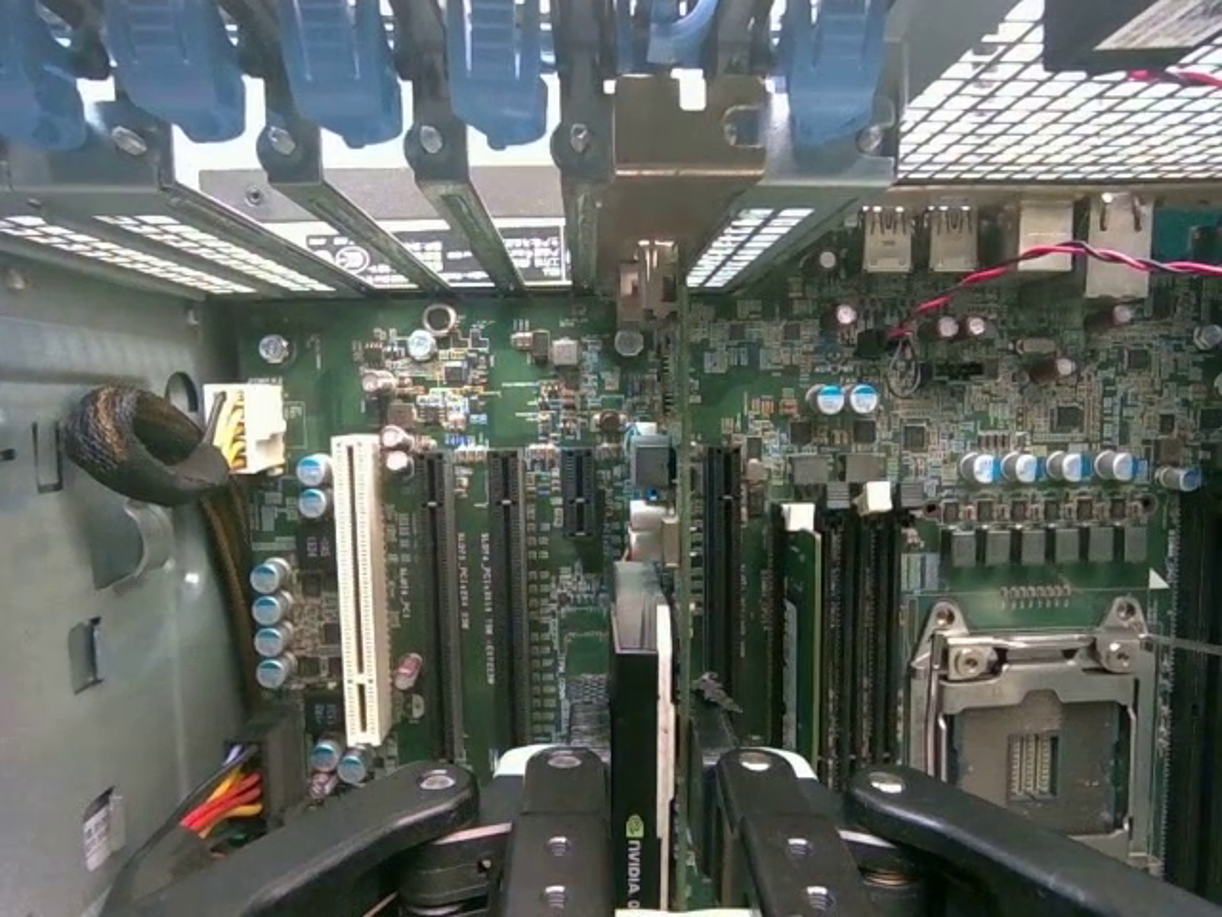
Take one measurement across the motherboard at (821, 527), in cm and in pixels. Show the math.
Real size ≈ 26.8 cm
Edges: (272, 479), (1178, 559)
Size in pixels = √((1178 − 272)² + (559 − 479)²) = 910 px
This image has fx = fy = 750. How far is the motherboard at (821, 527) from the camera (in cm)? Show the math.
Distance = focal length × real size ÷ size in pixels = 750 × 26.8 ÷ 910 = 22.1 cm
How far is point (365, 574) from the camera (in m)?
0.21
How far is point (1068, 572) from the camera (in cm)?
22.3
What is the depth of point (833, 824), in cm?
9.2
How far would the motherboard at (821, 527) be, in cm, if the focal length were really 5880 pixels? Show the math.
Distance = focal length × real size ÷ size in pixels = 5880 × 26.8 ÷ 910 = 173.2 cm
